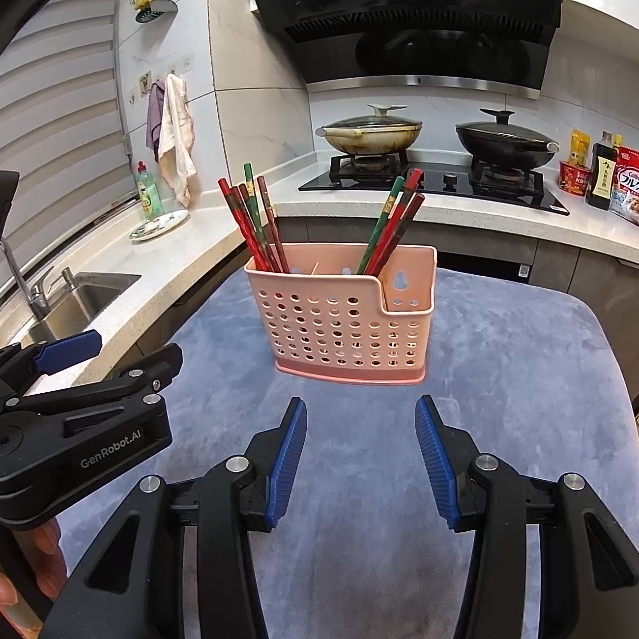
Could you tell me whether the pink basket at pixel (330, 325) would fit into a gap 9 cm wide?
No
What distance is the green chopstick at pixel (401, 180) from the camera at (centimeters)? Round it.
26 cm
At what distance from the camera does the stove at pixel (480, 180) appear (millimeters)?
784 mm
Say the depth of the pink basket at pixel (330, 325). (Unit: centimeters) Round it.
30 cm
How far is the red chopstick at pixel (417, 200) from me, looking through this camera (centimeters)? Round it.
21 cm
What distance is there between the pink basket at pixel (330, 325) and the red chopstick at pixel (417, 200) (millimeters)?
148 mm
